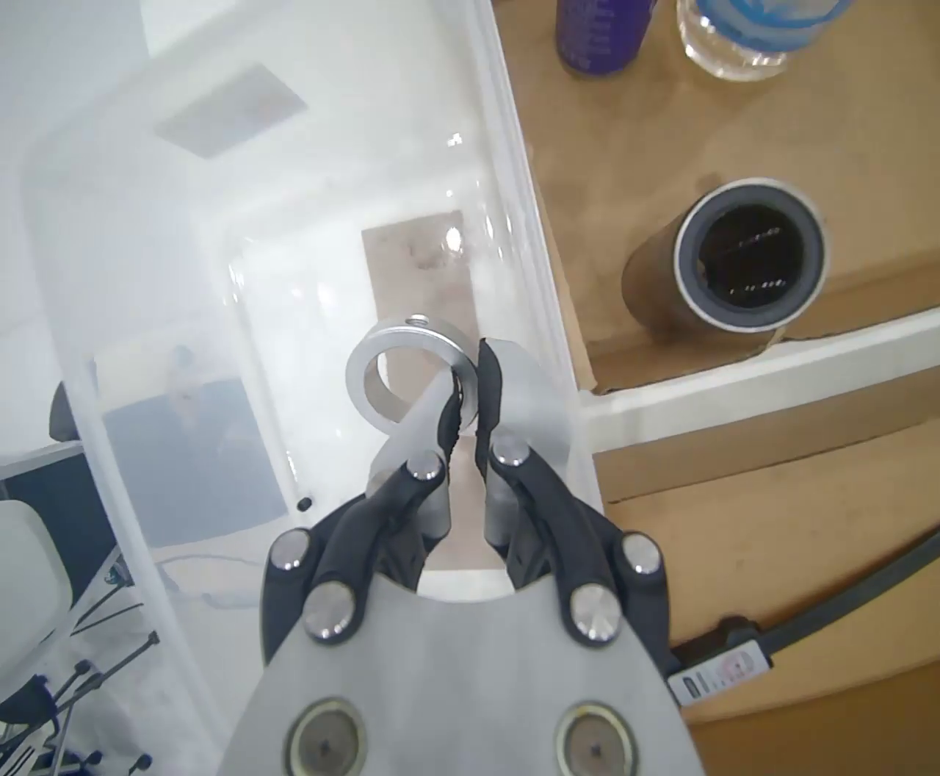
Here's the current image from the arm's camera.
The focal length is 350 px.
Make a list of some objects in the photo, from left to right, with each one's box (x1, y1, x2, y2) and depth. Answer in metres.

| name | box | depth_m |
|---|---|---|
| clear plastic bin | [24, 0, 576, 747] | 0.220 |
| metal cylinder | [286, 698, 366, 776] | 0.044 |
| purple bottle | [556, 0, 657, 76] | 0.144 |
| metal cylinder | [556, 703, 638, 776] | 0.044 |
| metal cylinder | [622, 178, 828, 335] | 0.124 |
| clear jar | [677, 0, 851, 82] | 0.135 |

